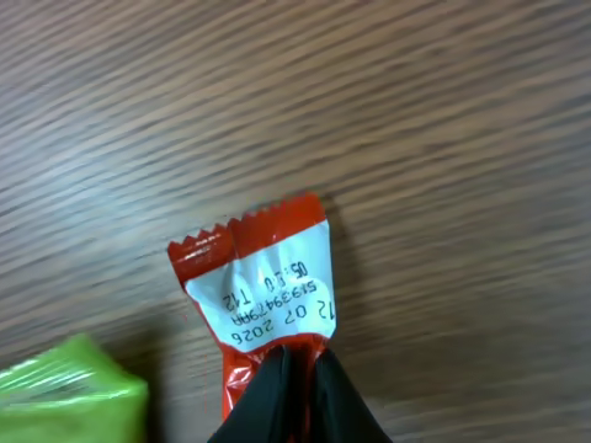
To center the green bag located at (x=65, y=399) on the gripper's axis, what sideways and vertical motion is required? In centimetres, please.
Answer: 5.8 to the left / 1.0 down
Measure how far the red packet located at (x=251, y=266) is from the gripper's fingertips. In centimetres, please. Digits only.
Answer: 2.7
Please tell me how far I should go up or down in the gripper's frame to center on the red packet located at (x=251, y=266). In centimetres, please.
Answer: 2.5 up
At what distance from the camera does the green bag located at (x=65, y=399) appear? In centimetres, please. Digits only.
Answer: 9.8
